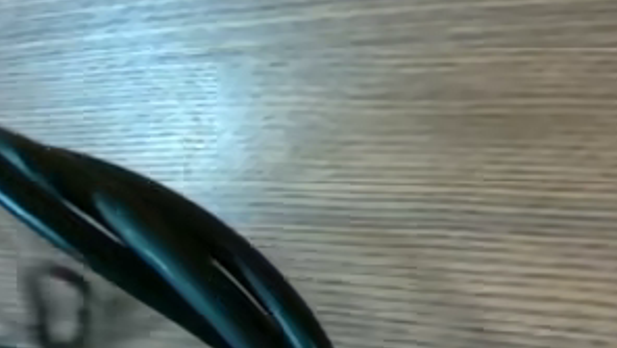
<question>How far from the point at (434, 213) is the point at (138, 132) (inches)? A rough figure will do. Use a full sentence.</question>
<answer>The distance of the point at (138, 132) from the point at (434, 213) is about 4 inches.</answer>
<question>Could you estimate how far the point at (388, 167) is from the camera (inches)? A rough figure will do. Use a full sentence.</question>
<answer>From the look of it, the point at (388, 167) is 7 inches from the camera.</answer>
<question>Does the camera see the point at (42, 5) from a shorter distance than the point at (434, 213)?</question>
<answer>no</answer>
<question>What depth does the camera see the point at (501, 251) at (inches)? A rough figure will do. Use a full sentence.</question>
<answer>The photo places the point at (501, 251) at a depth of 7 inches.</answer>
